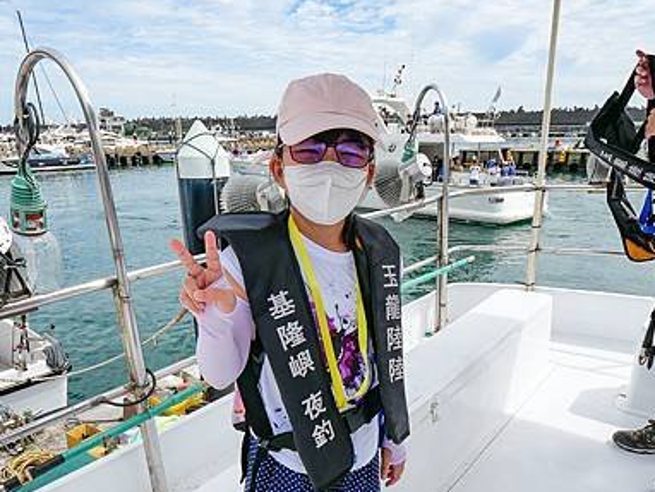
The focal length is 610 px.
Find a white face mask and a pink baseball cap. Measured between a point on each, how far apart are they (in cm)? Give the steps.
White face mask: pixel (324, 191), depth ≈ 104.6 cm
Pink baseball cap: pixel (324, 108), depth ≈ 101.2 cm
Gap across the image ≈ 12.8 cm
Depth gap = 104.6 − 101.2 = 3.4 cm
Straight-line distance = √(gap across the image² + depth gap²) = √(12.8² + 3.4²) = 13.2 cm
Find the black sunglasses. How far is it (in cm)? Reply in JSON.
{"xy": [340, 144], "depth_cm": 104.4}
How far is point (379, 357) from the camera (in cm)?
117.2
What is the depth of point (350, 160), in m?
1.050
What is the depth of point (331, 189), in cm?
105.0
